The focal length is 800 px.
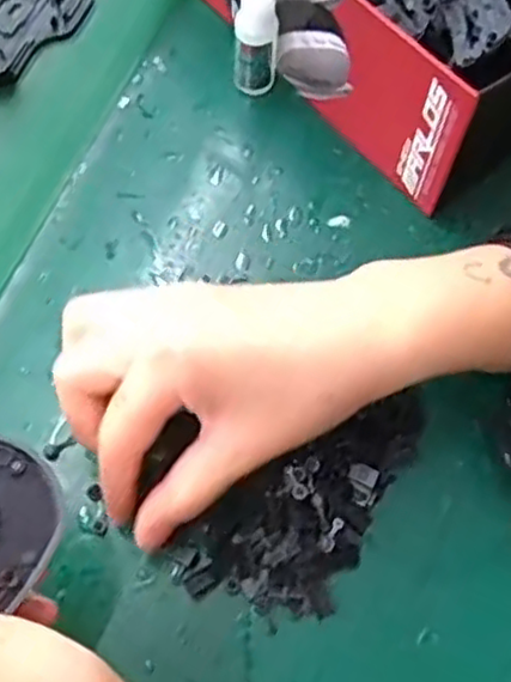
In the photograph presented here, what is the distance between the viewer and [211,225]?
397 mm

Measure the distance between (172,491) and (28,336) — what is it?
116mm

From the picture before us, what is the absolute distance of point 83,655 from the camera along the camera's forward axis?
0.850 ft

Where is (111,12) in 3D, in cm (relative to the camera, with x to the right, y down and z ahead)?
(-8.4, -19.1, 46.4)

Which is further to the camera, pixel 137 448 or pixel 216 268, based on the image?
pixel 216 268

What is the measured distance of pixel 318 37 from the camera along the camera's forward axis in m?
0.386

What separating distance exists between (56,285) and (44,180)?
0.215 ft

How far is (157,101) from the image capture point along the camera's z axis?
1.407 ft

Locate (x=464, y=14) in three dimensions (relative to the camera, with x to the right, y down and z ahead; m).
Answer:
(0.106, -0.166, 0.405)

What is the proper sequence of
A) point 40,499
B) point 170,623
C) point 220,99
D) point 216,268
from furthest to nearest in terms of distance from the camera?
point 220,99, point 216,268, point 170,623, point 40,499

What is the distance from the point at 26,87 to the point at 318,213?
0.178 m

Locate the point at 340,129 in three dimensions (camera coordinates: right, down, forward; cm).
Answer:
(4.4, -11.1, 41.8)

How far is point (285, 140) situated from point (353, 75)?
2.18 inches

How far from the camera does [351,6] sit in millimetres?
351

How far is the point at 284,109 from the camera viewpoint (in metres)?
0.432

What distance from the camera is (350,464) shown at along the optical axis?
13.45 inches

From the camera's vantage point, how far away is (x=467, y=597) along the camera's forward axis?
1.081 feet

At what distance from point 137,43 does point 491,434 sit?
0.287 metres

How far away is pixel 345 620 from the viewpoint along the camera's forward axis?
325 mm

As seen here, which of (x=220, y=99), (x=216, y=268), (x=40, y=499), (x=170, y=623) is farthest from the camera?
(x=220, y=99)

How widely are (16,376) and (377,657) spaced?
0.195m

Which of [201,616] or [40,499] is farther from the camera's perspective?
[201,616]
